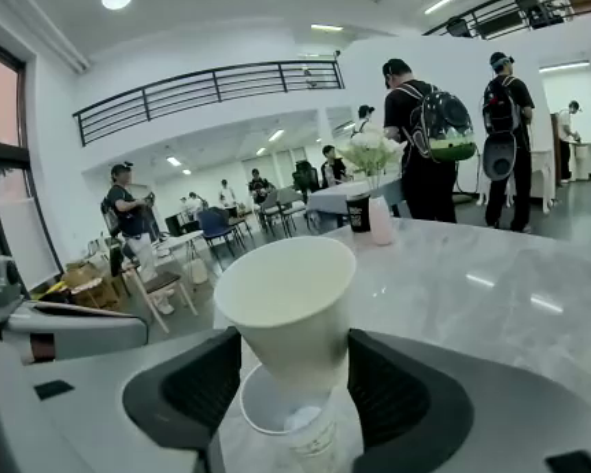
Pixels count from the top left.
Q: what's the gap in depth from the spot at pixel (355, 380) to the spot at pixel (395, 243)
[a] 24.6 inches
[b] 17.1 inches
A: [b]
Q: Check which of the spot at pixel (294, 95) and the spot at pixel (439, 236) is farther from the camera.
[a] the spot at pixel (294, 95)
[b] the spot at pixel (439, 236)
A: [a]
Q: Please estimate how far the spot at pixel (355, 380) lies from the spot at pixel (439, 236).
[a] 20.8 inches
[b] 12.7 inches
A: [a]
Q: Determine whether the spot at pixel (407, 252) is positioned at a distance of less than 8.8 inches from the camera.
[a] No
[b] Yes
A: [a]
